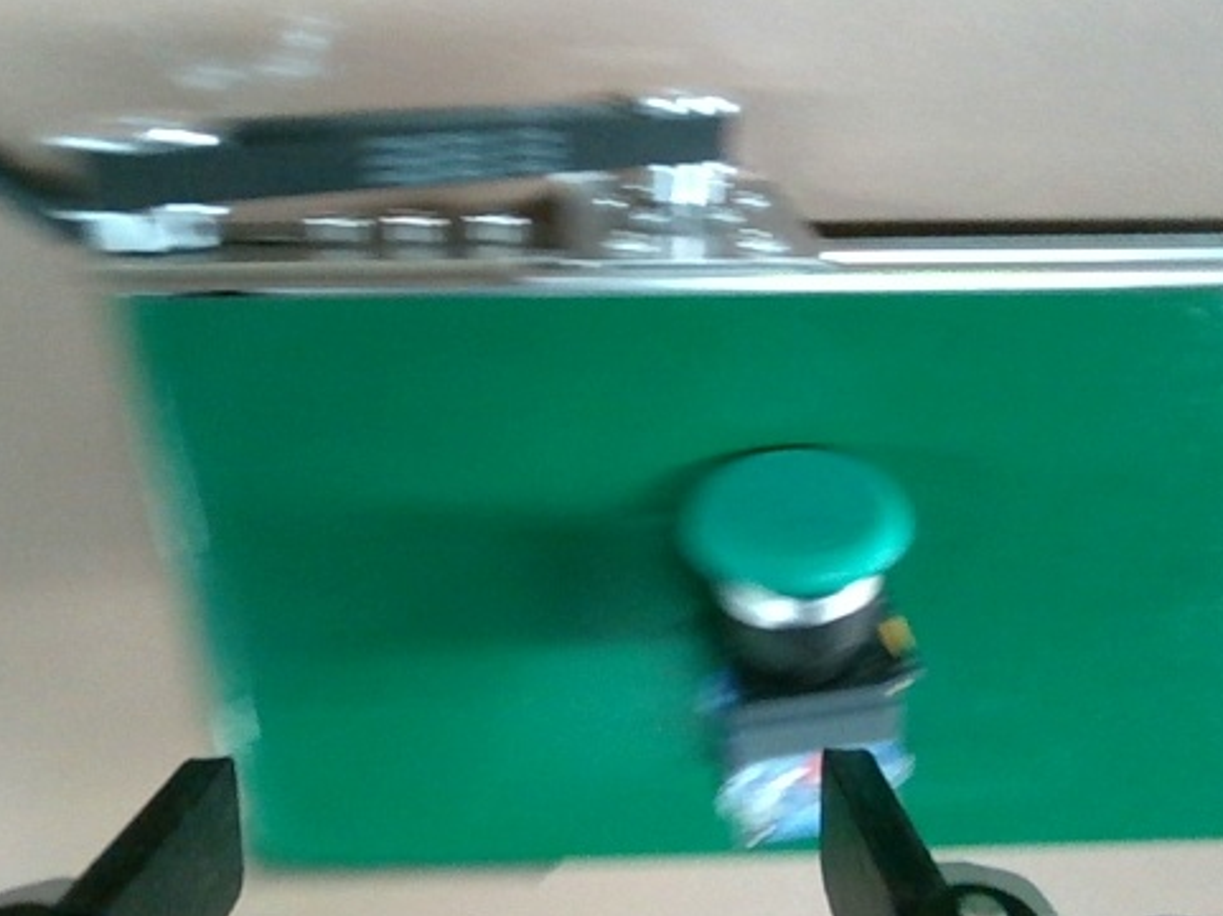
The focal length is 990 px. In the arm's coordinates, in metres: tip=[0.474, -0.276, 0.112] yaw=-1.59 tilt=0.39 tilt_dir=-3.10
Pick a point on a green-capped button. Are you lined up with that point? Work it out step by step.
Green-capped button: at (797, 522)
Going straight down, the gripper lands at: (542, 593)
Error right in the picture: about 0.050 m
Error up in the picture: about 0.024 m
Picture right, in the arm's axes = (cos(yaw), sin(yaw)) = (cos(-1.59), sin(-1.59)) = (-0.019, -1.000)
Picture up, in the arm's axes = (-sin(yaw), cos(yaw)) = (1.000, -0.019)
Move = error right * picture right + error up * picture up = 0.050 * (-0.019, -1.000) + 0.024 * (1.000, -0.019) = (0.023, -0.050) m
Target = tip + move = (0.474, -0.276) + (0.023, -0.050) = (0.497, -0.326) m
Length of the move = sqrt(0.023^2 + (-0.050)^2) = 0.055 m
Lined up (within 0.02 m)? 0.055 >= 0.02, so no
